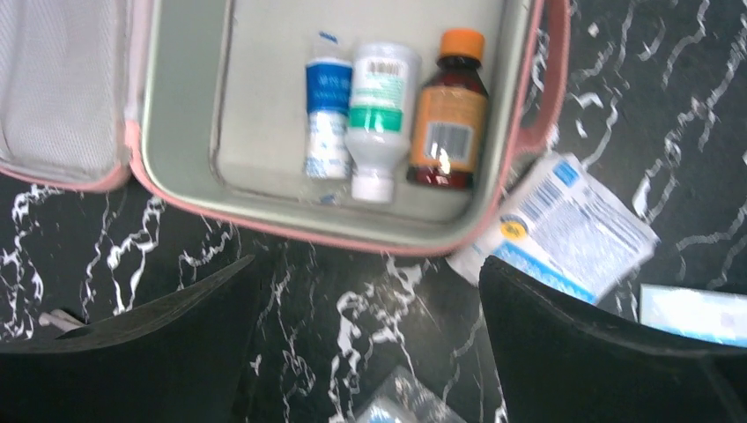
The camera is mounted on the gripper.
Seen in this image, does the gripper lie left or right of the orange cap @ [462, 41]? left
Does the white bottle @ [388, 62] lie more than 4 in away from the gripper's fingertips in a direct line? Yes
Is the brown bottle @ [452, 103] to the right of the gripper? Yes
